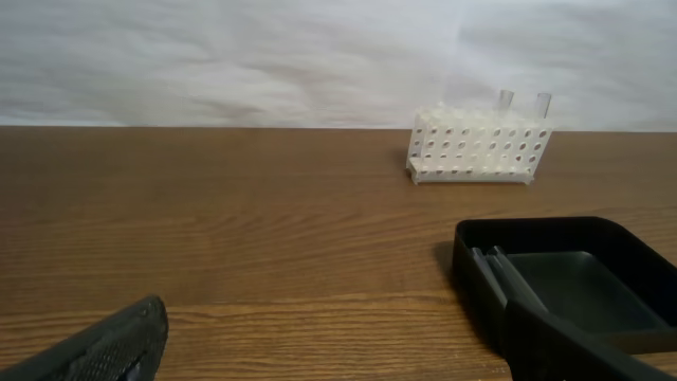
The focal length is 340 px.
Looking through the camera, the rack at (x=480, y=148) is about 464 mm away.
The estimated distance from the rack at (x=480, y=148) to the tray at (x=560, y=286) is 202 mm.
The z-distance from the camera to pixel (x=139, y=285) is 302 mm.
Of the tray at (x=560, y=286) and pixel (x=469, y=58), the one with the larger depth is pixel (x=469, y=58).
The depth of pixel (x=178, y=28) is 515 mm.
The Euclidean distance from pixel (x=358, y=91) to pixel (x=391, y=347) measures 446 mm.
In this photo, of pixel (x=129, y=313) and pixel (x=343, y=122), the one closer to the camera is pixel (x=129, y=313).
